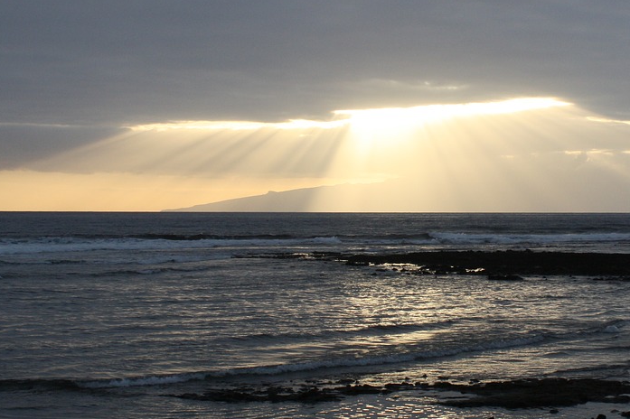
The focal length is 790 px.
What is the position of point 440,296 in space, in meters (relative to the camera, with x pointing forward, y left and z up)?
(31.77, -5.11, -3.55)

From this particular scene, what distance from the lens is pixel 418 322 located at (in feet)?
79.0

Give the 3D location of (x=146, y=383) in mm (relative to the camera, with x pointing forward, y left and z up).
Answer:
(16212, 3252, -3412)

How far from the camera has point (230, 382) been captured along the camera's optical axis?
16.2m

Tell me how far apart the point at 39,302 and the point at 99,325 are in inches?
262

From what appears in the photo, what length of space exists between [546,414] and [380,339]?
8.47 metres

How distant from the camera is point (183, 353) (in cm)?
1926

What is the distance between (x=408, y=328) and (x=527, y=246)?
51337 mm

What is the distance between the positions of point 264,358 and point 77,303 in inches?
524

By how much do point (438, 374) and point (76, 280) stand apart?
27028 millimetres

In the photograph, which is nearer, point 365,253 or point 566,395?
point 566,395

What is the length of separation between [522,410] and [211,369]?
22.9ft

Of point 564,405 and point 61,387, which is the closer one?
point 564,405

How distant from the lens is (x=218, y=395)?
49.6 feet

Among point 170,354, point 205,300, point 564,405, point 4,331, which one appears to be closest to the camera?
point 564,405

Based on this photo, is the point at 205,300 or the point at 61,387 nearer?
the point at 61,387

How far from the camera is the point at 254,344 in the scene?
2048 cm

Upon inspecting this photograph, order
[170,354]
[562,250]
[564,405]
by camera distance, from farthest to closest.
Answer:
1. [562,250]
2. [170,354]
3. [564,405]

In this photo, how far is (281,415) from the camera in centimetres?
1357

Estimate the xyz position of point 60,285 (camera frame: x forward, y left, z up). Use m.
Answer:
(36.72, 11.13, -3.34)

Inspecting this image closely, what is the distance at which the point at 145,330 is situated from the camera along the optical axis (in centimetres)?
2298

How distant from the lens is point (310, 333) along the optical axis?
22120mm

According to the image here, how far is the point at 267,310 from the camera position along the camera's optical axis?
27.2 m
